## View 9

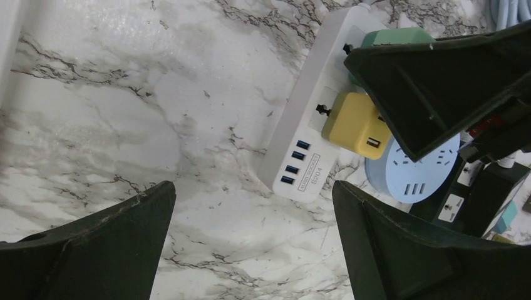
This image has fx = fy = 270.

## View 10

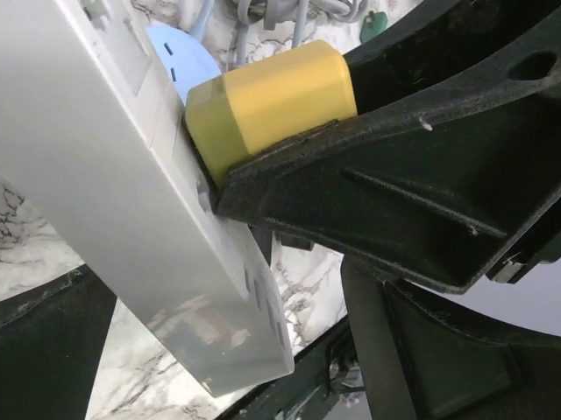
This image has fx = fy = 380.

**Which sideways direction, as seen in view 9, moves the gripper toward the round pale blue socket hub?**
Right.

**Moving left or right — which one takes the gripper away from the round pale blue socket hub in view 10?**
Right.

